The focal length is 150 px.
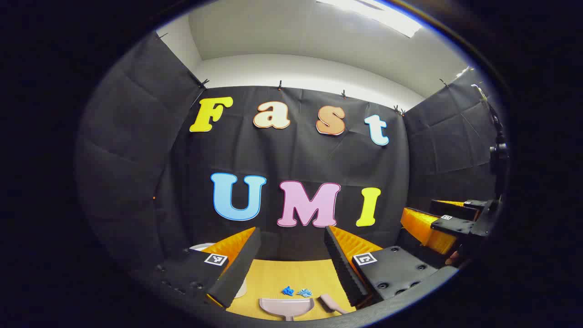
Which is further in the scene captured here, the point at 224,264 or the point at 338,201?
the point at 338,201

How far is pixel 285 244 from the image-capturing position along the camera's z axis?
593 millimetres

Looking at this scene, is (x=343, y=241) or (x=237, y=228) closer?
(x=343, y=241)

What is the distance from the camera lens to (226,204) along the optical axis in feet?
1.951

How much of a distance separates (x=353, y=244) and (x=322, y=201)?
0.538 m

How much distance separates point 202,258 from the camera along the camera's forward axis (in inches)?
2.47

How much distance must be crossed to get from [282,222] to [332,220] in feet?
0.754

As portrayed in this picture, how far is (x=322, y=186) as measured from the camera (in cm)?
62.0

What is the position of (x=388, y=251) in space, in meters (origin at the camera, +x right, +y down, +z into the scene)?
(0.064, 0.064, 0.064)

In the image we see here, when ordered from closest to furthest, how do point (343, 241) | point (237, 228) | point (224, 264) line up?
point (224, 264) < point (343, 241) < point (237, 228)

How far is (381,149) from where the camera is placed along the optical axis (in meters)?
0.652

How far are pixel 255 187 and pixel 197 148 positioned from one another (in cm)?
37.0

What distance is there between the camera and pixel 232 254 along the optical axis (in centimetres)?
8.1

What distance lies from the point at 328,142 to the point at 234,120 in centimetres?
45.8

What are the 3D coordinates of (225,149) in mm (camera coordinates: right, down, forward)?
(-300, -87, 620)

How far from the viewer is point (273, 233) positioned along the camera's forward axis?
59.5 cm

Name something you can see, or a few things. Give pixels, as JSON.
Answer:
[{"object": "table", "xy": [273, 278]}, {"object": "dustpan", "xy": [287, 306]}, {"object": "small broom", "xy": [331, 303]}]

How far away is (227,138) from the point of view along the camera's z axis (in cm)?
62.5
